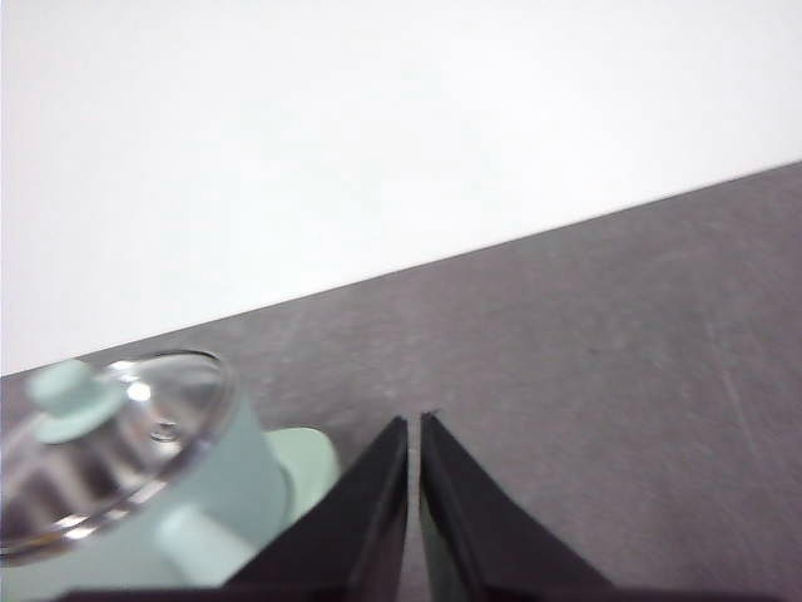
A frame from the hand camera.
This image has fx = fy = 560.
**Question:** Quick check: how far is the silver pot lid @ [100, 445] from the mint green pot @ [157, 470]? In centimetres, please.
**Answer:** I'd say 4.8 cm.

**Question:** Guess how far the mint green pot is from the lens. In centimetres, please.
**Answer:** The depth is 27.3 cm.

